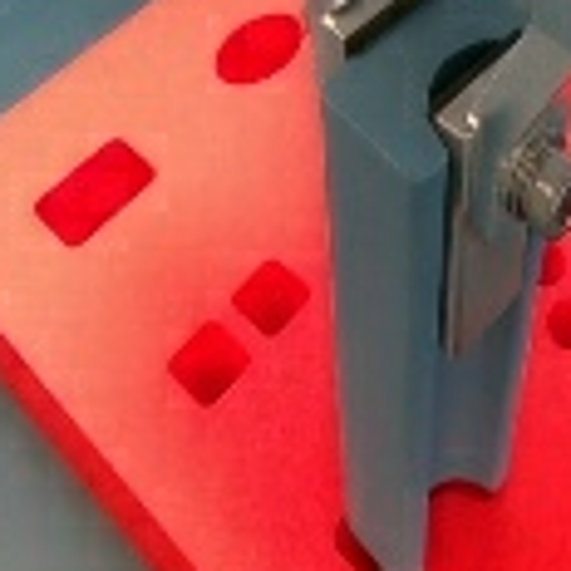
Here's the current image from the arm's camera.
[request] What is the distance between the camera and the spot at pixel (430,31)? Give it in centimetres.
[reply] around 12.9 cm
[request] Is the distance from the camera to the spot at pixel (386,371) greater than the distance to the spot at pixel (12,91)?
[reply] no
[request] Say whether the spot at pixel (184,514) is located less than 30 cm from the camera that shot this.
[reply] yes
